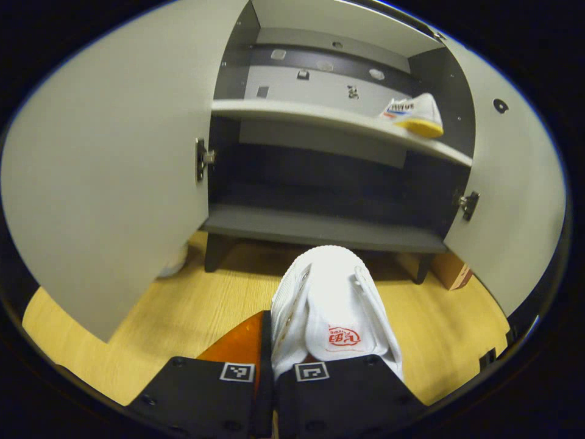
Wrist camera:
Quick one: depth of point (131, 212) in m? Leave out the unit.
0.129

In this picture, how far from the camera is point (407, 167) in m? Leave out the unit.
0.502

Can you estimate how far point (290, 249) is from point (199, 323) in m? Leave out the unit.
0.271

